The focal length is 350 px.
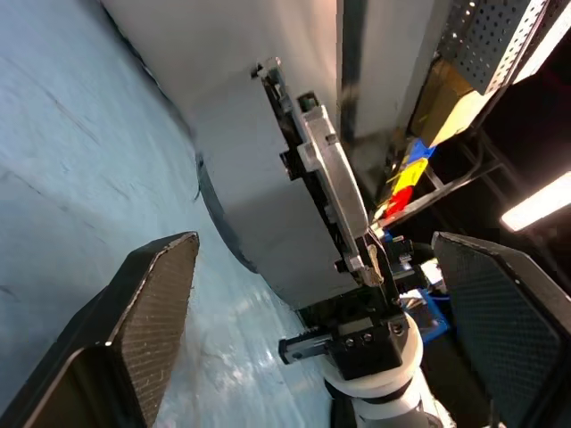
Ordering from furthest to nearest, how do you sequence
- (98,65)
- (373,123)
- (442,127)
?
(373,123), (442,127), (98,65)

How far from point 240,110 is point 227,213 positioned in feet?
0.095

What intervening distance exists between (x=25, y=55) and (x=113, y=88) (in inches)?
6.43

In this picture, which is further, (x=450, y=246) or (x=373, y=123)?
(x=373, y=123)

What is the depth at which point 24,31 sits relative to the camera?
9.06 inches

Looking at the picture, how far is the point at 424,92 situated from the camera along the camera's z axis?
735 mm

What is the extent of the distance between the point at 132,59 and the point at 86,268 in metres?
0.521

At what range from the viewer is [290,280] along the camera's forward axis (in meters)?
0.109

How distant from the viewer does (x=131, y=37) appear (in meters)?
0.612

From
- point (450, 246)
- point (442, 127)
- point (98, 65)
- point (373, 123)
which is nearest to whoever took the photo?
point (450, 246)

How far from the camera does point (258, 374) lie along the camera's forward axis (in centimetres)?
33.4

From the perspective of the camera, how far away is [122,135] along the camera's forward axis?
321 mm

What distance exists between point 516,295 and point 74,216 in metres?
0.185

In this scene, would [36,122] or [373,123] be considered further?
[373,123]

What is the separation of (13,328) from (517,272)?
140mm

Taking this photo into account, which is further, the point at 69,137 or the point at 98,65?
the point at 98,65

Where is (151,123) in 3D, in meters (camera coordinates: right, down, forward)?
(-0.174, -0.124, 0.458)

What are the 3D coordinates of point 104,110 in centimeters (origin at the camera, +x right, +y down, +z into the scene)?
(-15.8, -9.6, 30.7)

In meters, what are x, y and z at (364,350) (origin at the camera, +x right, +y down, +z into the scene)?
(0.040, 0.067, 0.176)

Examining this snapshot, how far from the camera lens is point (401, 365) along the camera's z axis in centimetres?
18.4

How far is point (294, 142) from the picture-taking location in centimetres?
9.7

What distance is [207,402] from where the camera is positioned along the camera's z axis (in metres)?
0.211

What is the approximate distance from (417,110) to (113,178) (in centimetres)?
71.2
